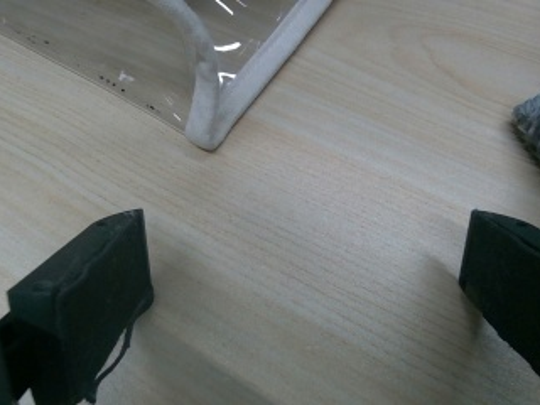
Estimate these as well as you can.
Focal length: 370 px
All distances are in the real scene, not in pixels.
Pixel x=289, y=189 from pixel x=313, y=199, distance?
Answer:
0.8 cm
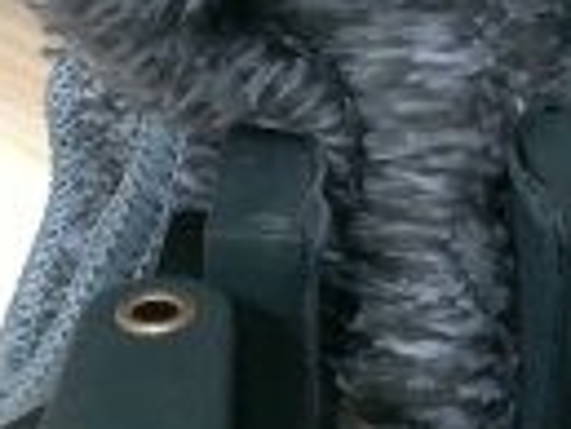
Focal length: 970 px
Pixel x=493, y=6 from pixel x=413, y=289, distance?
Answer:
2.7 cm
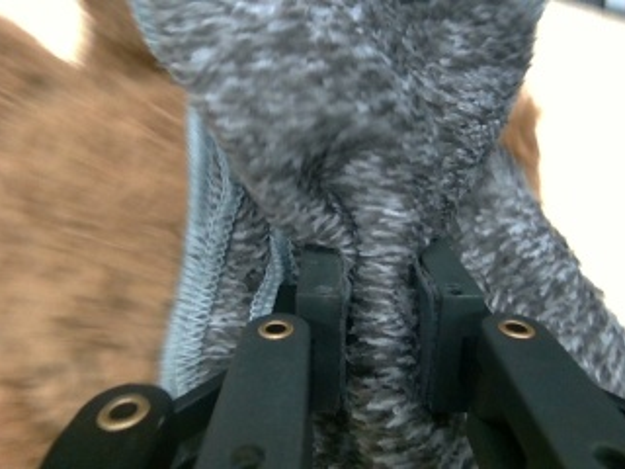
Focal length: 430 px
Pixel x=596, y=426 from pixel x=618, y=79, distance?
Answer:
34.5 cm
